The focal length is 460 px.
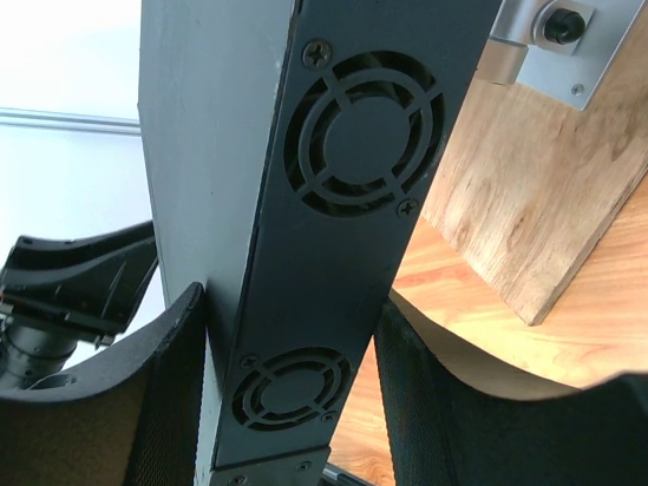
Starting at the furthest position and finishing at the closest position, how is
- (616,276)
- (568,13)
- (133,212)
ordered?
(133,212) → (616,276) → (568,13)

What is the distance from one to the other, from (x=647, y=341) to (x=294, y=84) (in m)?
0.351

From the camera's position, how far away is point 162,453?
0.079 meters

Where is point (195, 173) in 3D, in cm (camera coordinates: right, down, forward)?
(-4.6, -2.4, 15.9)

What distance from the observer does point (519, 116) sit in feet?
1.314

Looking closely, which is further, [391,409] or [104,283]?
[104,283]

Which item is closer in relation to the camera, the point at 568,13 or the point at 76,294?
the point at 568,13

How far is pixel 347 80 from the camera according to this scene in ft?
0.279

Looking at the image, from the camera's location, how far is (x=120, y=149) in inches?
40.94

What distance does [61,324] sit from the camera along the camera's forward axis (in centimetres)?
35.5

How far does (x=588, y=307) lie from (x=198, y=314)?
13.73 inches

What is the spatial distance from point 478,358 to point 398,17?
0.207ft

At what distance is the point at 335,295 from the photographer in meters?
0.118

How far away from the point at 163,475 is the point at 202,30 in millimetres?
131

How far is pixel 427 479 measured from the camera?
7.6cm

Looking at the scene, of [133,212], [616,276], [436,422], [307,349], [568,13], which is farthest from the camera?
[133,212]

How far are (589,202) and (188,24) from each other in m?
0.313

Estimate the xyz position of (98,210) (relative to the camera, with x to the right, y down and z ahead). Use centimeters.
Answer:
(-50.2, -7.2, 98.9)

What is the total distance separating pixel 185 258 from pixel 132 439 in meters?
0.120

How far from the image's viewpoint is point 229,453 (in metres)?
0.141

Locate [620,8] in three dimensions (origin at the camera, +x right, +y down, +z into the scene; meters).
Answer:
(0.206, -0.163, 0.319)

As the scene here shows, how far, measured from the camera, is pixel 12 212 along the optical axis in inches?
35.95

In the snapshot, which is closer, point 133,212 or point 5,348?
point 5,348
